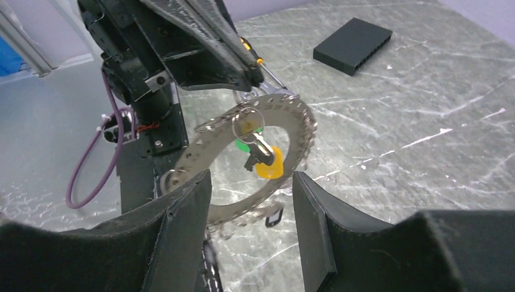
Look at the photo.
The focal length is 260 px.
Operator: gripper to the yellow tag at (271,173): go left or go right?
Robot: Hmm, right.
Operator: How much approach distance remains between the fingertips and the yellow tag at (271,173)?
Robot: 2.4 centimetres or so.
